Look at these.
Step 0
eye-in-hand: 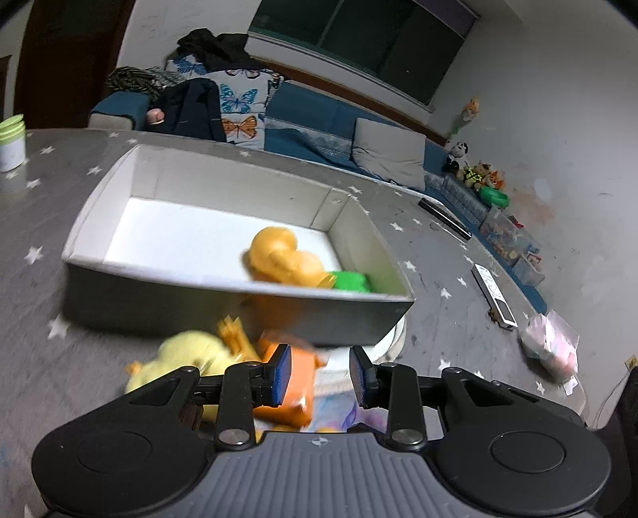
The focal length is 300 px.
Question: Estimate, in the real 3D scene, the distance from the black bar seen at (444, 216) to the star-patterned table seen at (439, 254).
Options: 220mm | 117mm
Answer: 220mm

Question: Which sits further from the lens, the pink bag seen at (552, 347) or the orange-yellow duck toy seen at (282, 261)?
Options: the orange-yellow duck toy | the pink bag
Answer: the pink bag

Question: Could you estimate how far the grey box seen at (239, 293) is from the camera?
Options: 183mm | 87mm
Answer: 183mm

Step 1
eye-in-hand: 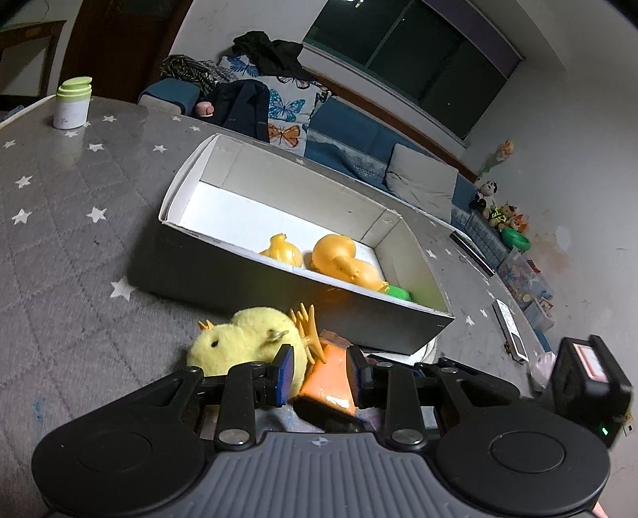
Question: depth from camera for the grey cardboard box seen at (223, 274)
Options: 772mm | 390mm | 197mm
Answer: 197mm

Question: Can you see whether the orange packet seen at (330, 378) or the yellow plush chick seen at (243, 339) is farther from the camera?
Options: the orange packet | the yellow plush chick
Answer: the orange packet

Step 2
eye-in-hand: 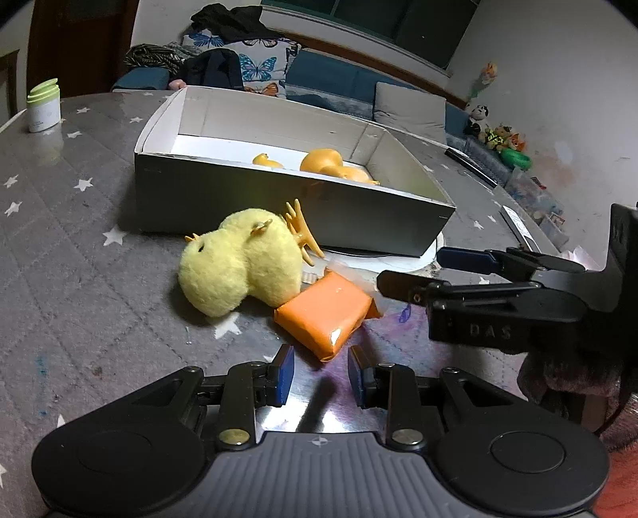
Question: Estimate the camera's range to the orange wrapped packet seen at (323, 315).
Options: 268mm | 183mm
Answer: 183mm

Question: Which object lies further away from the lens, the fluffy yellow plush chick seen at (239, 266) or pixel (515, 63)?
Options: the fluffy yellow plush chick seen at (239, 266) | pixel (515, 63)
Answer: pixel (515, 63)

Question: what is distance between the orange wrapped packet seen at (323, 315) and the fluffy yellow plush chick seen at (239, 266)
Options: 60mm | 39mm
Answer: 60mm

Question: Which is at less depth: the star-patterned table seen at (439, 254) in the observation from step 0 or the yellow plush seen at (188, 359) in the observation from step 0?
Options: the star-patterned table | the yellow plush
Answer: the yellow plush

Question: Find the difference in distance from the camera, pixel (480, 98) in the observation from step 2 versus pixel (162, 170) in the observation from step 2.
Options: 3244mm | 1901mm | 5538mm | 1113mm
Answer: 1901mm

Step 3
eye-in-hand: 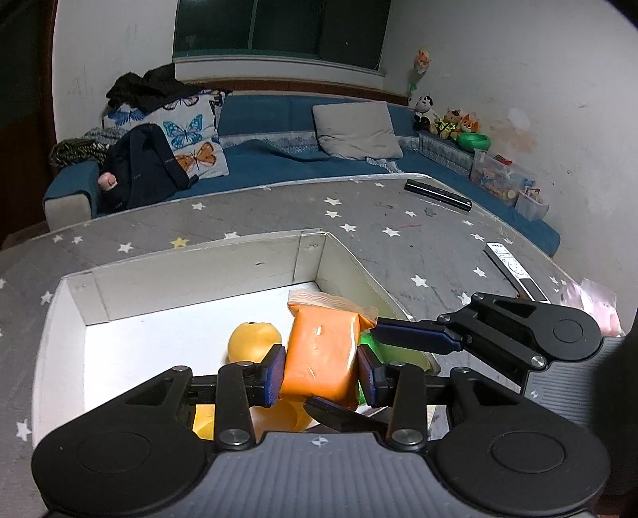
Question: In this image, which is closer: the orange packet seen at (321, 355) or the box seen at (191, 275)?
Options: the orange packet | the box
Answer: the orange packet

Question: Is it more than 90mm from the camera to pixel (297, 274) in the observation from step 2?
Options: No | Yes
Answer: Yes

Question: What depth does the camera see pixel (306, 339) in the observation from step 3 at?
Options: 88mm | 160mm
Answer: 160mm

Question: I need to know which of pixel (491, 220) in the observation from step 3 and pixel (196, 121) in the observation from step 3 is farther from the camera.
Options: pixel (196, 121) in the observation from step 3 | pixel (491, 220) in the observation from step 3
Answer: pixel (196, 121) in the observation from step 3

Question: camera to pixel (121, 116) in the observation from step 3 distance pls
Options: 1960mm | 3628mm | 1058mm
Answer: 1058mm

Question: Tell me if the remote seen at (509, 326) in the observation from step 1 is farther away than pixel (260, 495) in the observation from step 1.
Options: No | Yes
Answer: Yes

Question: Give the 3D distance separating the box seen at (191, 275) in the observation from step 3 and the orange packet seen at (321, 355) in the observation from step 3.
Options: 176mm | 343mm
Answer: 176mm

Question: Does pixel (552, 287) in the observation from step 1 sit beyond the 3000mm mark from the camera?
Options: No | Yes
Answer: No

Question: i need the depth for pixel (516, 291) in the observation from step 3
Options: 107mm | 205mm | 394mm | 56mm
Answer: 394mm

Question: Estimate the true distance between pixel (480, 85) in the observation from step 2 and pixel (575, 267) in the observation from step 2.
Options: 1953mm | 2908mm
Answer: 2908mm

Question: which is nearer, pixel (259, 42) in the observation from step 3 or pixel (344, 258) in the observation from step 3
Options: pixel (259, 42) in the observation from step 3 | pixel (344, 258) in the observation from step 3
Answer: pixel (344, 258) in the observation from step 3

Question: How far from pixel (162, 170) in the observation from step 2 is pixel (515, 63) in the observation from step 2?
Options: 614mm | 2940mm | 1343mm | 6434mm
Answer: 2940mm

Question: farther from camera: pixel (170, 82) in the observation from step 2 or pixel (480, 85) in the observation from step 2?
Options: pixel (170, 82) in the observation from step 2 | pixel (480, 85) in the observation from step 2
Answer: pixel (480, 85) in the observation from step 2

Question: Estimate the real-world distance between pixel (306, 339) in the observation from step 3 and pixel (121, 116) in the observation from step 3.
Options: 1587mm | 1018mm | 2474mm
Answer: 1587mm

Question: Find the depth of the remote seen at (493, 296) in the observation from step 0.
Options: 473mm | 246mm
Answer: 473mm

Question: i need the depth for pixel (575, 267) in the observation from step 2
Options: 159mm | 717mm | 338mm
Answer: 159mm

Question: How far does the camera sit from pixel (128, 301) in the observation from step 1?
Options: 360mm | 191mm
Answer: 191mm

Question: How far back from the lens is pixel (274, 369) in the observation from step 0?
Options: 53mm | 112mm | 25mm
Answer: 112mm

